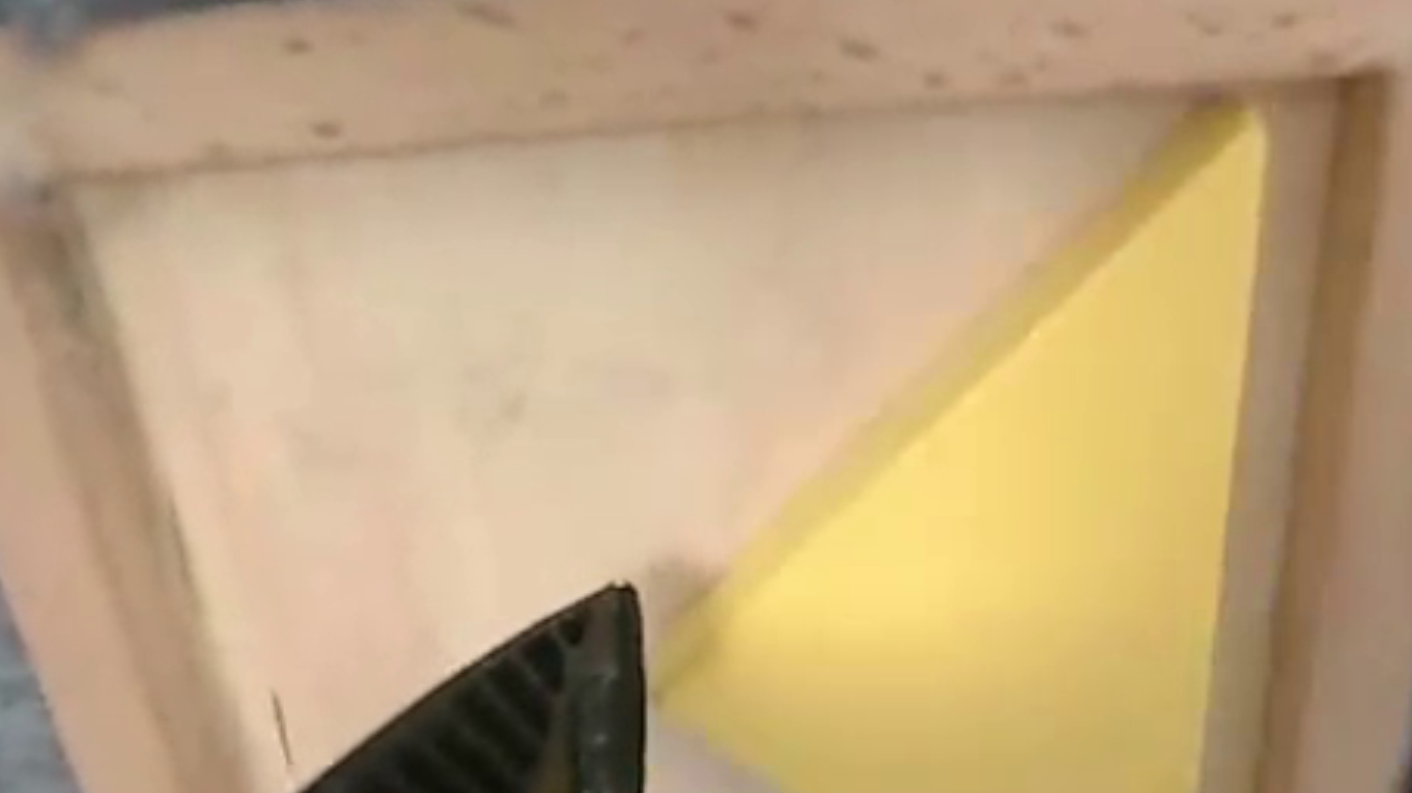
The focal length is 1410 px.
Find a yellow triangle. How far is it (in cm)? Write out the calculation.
Position in the image: (1046, 601)
Edges: (776, 528), (1224, 577)
Apparent size = √((1224 - 776)² + (577 - 528)²) = 451 px
True size ≈ 4.4 cm
Distance = focal length · true size / apparent size = 1410 · 4.4 / 451 = 13.8 cm
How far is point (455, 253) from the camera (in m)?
0.130
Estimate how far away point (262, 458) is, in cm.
13.8
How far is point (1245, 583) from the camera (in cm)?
14.7
